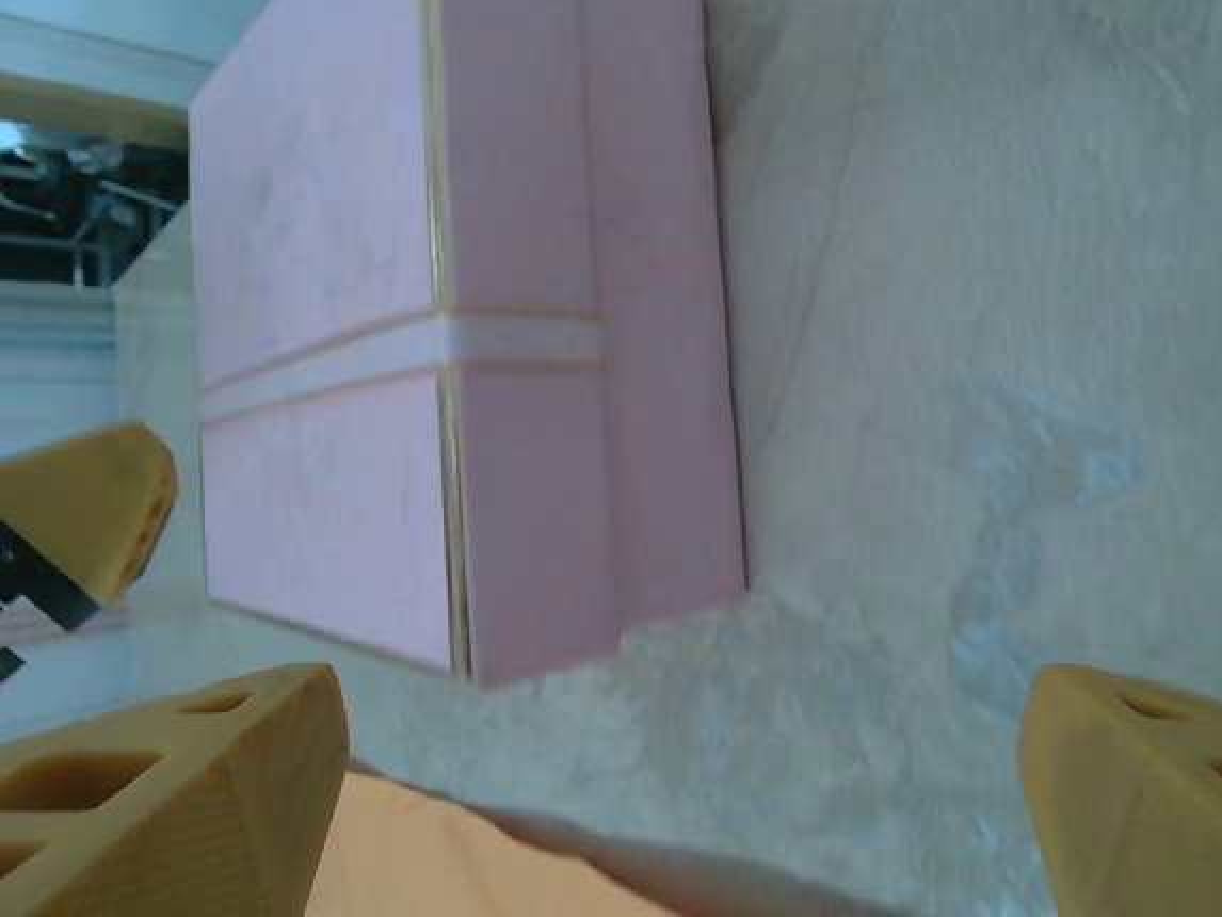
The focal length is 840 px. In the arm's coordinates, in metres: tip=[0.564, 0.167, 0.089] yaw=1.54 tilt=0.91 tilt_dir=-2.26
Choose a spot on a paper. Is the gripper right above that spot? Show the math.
Paper: at (472, 854)
Going straight down, the gripper lands at: (982, 610)
Error right in the image ~ -0.176 m
Error up in the image ~ -0.105 m
Image right, in the arm's axes = (cos(yaw), sin(yaw)) = (cos(1.54), sin(1.54)) = (0.031, 1.000)
Image up, in the arm's axes = (-sin(yaw), cos(yaw)) = (-1.000, 0.031)
Move = error right * image right + error up * image up = -0.176 * (0.031, 1.000) + (-0.105) * (-1.000, 0.031) = (0.100, -0.179) m
Target = tip + move = (0.564, 0.167) + (0.100, -0.179) = (0.664, -0.012) m
Distance to move = sqrt(0.100**2 + (-0.179)**2) = 0.205 m
Lined up (within 0.02 m)? 0.205 >= 0.02, so no
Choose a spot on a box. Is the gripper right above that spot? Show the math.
Box: at (472, 320)
Going straight down, the gripper lands at: (982, 610)
Error right in the image ~ -0.056 m
Error up in the image ~ 0.049 m
Image right, in the arm's axes = (cos(yaw), sin(yaw)) = (cos(1.54), sin(1.54)) = (0.031, 1.000)
Image up, in the arm's axes = (-sin(yaw), cos(yaw)) = (-1.000, 0.031)
Move = error right * image right + error up * image up = -0.056 * (0.031, 1.000) + 0.049 * (-1.000, 0.031) = (-0.051, -0.054) m
Target = tip + move = (0.564, 0.167) + (-0.051, -0.054) = (0.513, 0.113) m
Distance to move = sqrt((-0.051)**2 + (-0.054)**2) = 0.074 m
Lined up (within 0.02 m)? 0.074 >= 0.02, so no
